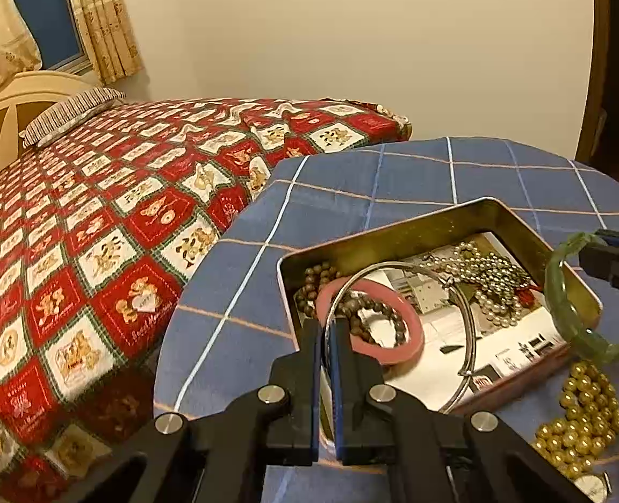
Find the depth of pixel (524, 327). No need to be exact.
21 cm.
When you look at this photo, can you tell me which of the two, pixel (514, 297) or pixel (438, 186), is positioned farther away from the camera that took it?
Pixel (438, 186).
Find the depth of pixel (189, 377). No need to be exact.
22 cm.
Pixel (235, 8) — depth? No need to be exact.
153 cm.
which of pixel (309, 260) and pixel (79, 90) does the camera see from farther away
Pixel (79, 90).
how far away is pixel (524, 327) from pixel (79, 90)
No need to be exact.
223 cm.
